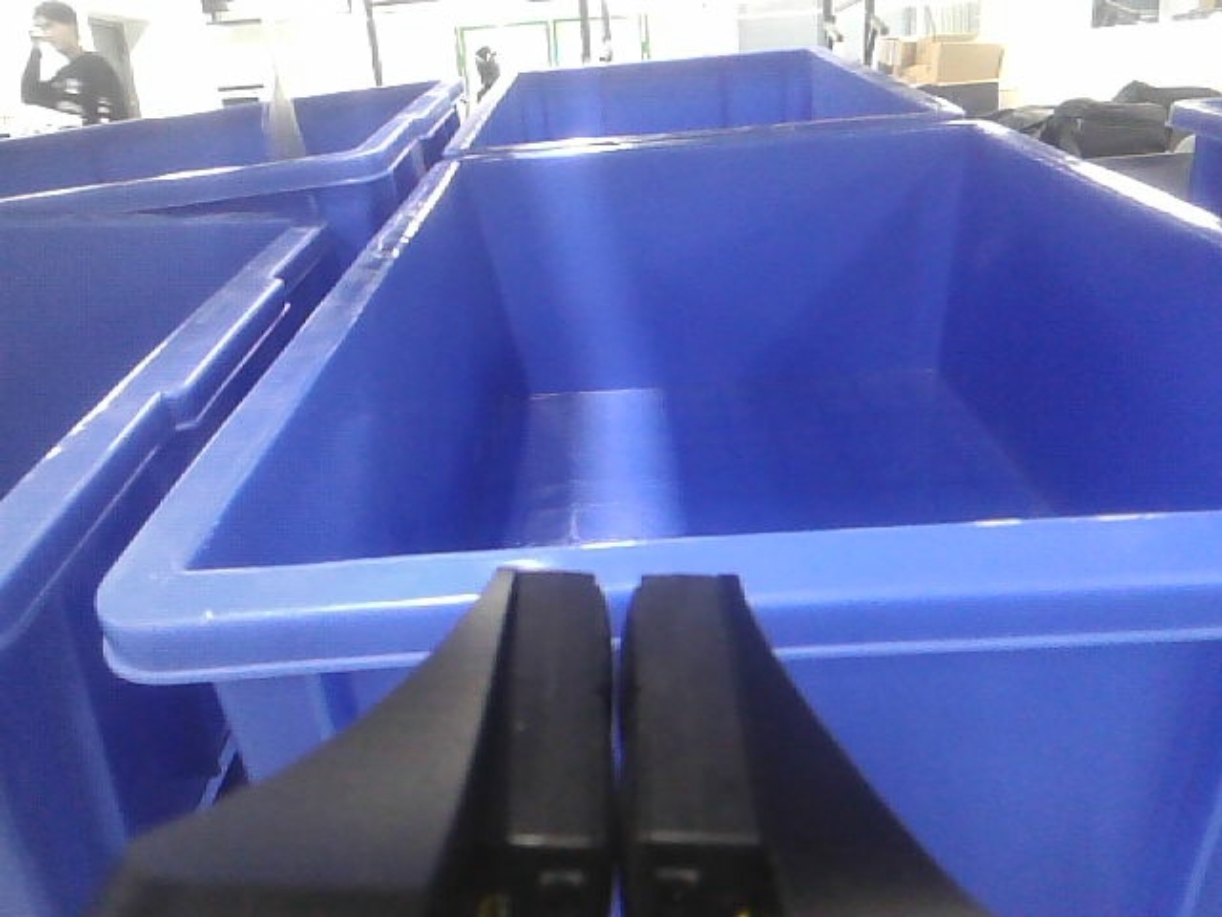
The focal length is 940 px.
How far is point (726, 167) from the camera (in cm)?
60.1
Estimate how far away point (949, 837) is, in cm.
22.3
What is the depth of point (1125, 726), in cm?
20.4
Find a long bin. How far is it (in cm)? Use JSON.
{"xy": [860, 381], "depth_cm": 64.8}
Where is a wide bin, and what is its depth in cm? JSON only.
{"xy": [537, 109], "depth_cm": 102.1}
